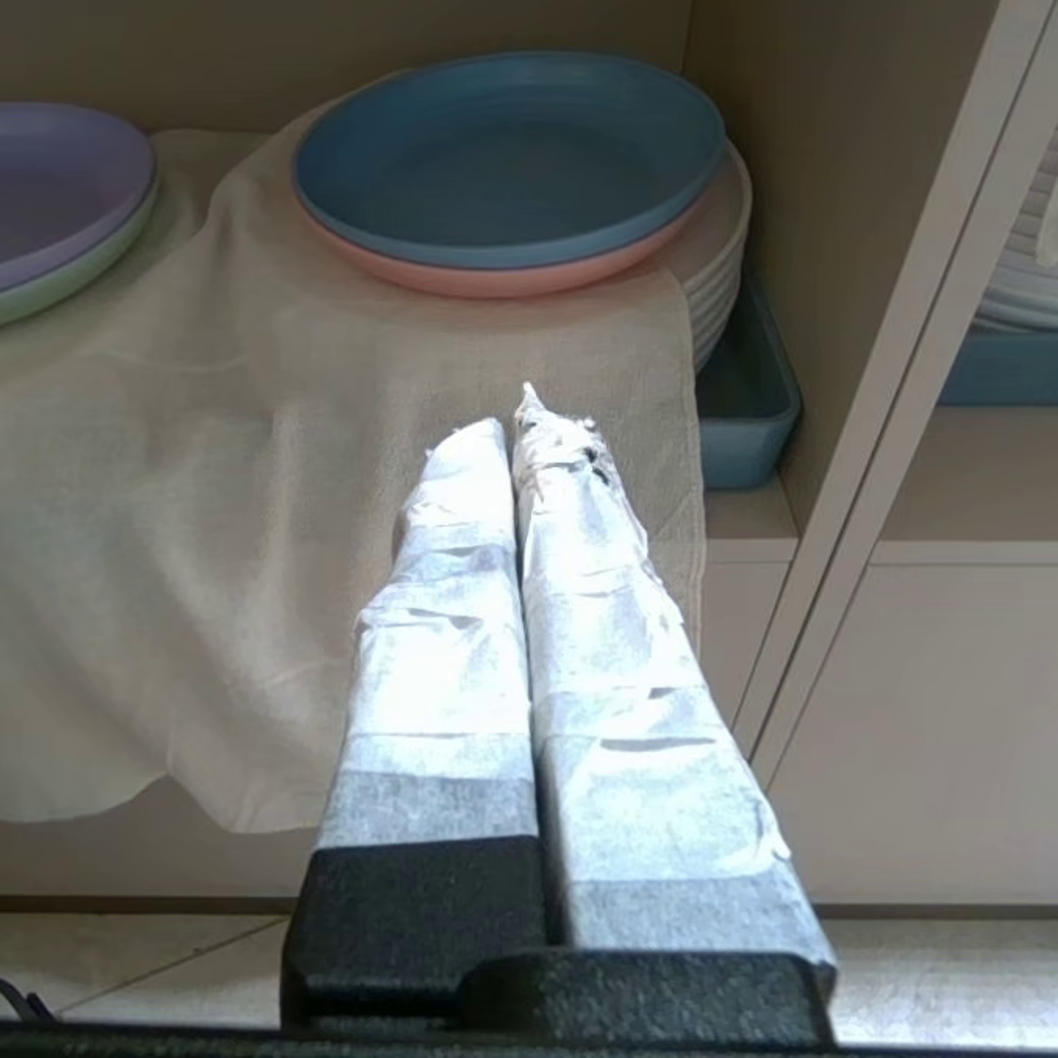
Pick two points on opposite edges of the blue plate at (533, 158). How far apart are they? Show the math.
Physical size: about 19.0 cm
Opposite edges: (294, 174), (723, 147)
Size in the image = sqrt((723 - 294)^2 + (174 - 147)^2) = 430 px
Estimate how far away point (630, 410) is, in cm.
40.9
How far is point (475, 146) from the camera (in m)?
0.514
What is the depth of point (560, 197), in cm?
46.7
